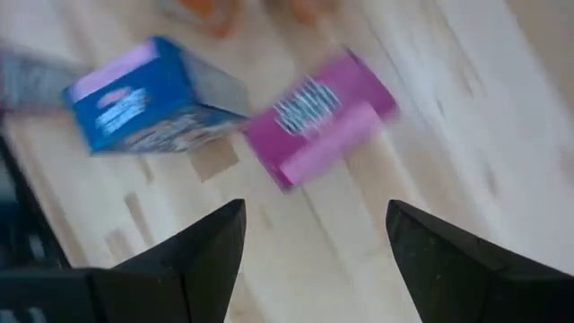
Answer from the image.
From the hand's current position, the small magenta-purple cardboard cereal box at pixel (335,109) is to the right.
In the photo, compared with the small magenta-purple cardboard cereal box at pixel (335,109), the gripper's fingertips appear lower.
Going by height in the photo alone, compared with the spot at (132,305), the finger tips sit higher.
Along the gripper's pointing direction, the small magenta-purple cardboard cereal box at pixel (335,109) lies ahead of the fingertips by 0.05 m.
